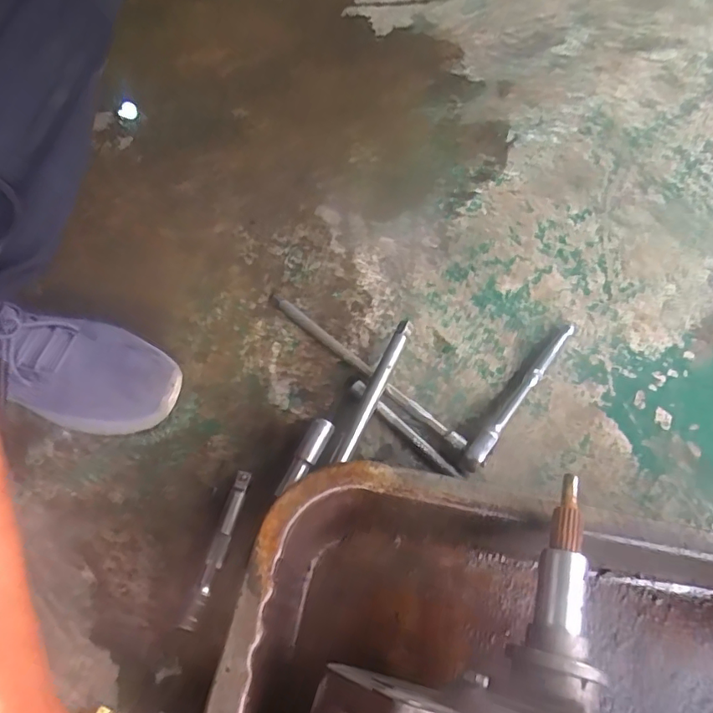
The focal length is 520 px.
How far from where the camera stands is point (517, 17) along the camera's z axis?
0.829 meters

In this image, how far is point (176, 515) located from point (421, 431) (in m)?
0.228

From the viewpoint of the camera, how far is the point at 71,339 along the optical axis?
471mm

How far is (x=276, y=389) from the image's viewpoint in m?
0.512

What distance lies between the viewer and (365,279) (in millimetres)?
576

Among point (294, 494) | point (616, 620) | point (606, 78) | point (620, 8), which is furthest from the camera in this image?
point (620, 8)

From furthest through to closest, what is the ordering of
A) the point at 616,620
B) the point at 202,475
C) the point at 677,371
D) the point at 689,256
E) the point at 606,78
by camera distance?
1. the point at 606,78
2. the point at 689,256
3. the point at 677,371
4. the point at 202,475
5. the point at 616,620

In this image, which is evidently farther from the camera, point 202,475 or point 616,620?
point 202,475

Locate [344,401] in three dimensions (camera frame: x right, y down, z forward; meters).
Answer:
(-0.012, 0.043, 0.503)

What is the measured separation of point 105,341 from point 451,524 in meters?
0.348

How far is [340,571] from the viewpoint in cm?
42.5

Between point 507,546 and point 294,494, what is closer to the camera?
point 294,494

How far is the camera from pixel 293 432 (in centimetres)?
49.1

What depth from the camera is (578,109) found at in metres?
0.726

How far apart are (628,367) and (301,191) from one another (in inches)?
16.59

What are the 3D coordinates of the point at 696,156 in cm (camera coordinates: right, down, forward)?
(44.5, -26.1, 68.3)

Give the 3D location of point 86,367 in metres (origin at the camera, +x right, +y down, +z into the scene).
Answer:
(-0.237, 0.010, 0.459)

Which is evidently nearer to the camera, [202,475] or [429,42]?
[202,475]

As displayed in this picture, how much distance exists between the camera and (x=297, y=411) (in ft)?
1.649

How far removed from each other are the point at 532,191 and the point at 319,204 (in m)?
0.267

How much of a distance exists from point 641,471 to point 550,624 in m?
0.233

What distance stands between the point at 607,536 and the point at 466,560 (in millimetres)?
118

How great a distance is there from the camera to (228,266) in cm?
58.5
